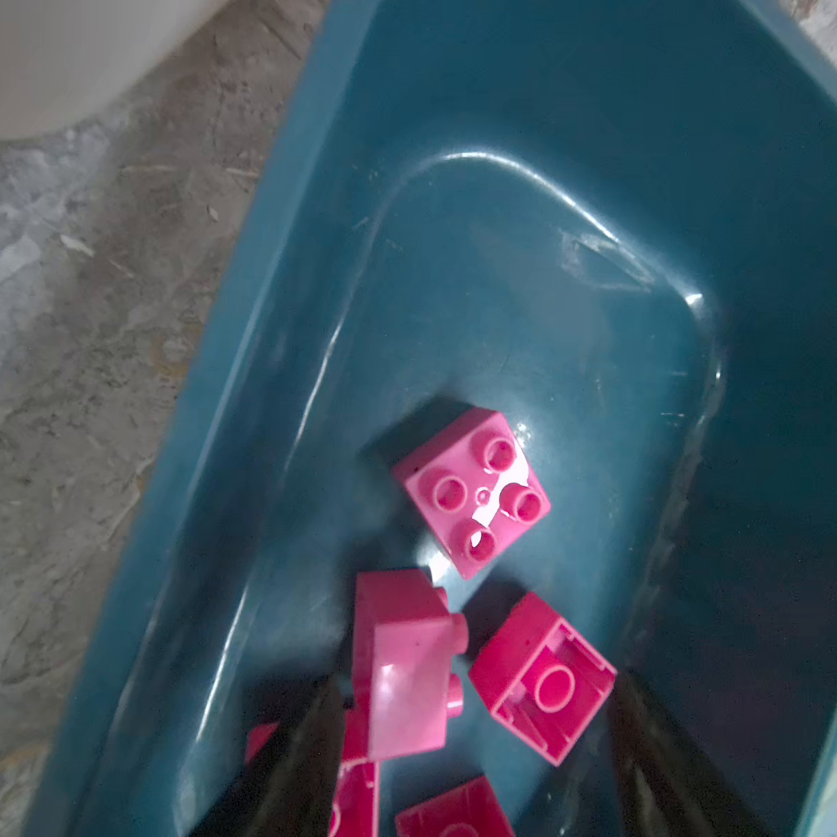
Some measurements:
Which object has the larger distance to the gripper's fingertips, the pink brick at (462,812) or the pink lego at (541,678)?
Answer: the pink brick
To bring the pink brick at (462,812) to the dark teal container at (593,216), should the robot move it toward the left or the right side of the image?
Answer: right
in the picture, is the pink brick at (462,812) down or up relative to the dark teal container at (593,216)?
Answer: down
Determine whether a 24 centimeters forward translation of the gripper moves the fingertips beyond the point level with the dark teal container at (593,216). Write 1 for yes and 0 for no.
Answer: 1
